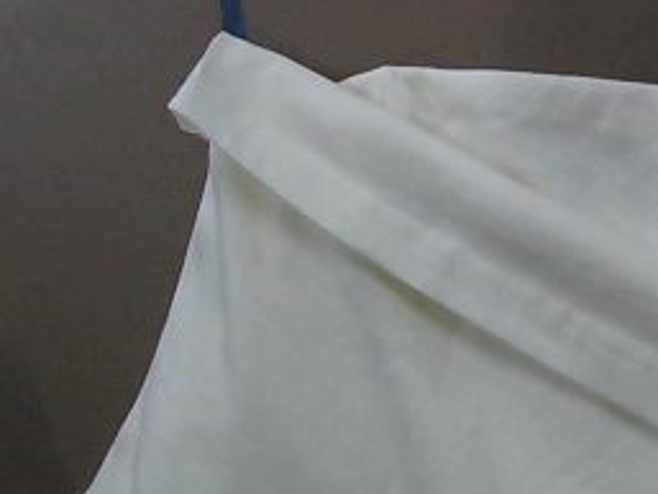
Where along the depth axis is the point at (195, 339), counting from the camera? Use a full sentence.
The point at (195, 339) sits 436 millimeters from the camera.

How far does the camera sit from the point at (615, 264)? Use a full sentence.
Along the camera's viewing axis, the point at (615, 264) is 353 millimeters out.

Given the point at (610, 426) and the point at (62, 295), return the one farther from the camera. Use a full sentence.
Between the point at (610, 426) and the point at (62, 295), the greater distance from the camera belongs to the point at (62, 295).

